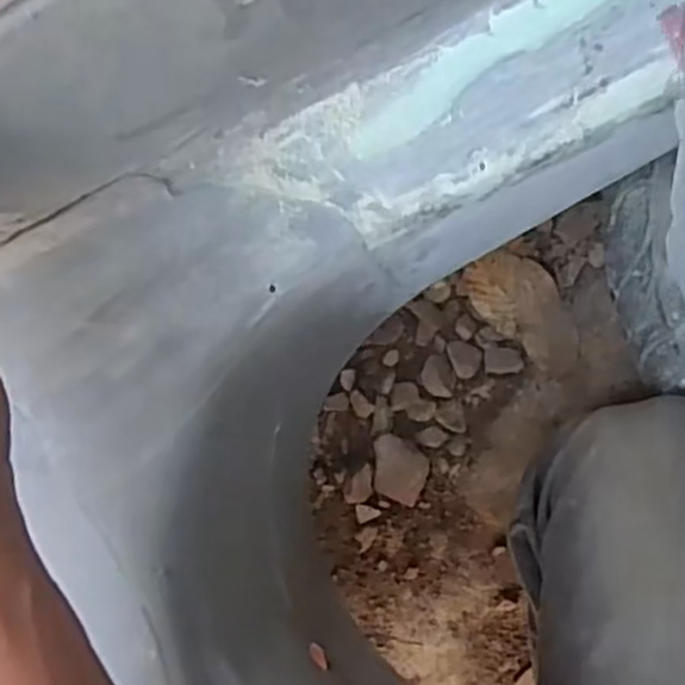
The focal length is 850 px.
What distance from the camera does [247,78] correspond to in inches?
13.88

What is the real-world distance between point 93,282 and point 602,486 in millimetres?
336

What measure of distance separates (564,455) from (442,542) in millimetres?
180

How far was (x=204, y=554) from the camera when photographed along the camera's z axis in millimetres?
399

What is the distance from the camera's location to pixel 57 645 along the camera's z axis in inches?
11.66

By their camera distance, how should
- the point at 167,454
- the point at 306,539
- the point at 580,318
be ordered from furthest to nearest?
the point at 580,318
the point at 306,539
the point at 167,454

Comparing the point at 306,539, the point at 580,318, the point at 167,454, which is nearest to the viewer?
the point at 167,454

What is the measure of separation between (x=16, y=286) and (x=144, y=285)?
0.060 meters

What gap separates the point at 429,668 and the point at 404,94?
514mm

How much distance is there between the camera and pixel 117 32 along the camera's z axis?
0.296 metres

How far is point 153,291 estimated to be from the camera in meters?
0.394

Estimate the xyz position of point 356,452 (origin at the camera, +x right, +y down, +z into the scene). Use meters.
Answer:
(0.014, 0.098, 0.741)

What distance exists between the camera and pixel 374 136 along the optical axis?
0.388 m

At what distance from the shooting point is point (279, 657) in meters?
0.415

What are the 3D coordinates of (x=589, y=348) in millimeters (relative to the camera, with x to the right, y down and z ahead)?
(209, 6, 707)

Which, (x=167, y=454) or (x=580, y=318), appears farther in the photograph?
(x=580, y=318)

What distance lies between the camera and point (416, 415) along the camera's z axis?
2.407 ft

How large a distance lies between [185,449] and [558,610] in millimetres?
274

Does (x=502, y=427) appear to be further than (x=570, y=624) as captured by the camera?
Yes

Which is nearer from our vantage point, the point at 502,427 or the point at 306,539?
the point at 306,539

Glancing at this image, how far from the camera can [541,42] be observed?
379 millimetres

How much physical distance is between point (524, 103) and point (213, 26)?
0.145 m

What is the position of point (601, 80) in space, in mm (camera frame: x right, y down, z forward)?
(115, -115, 380)
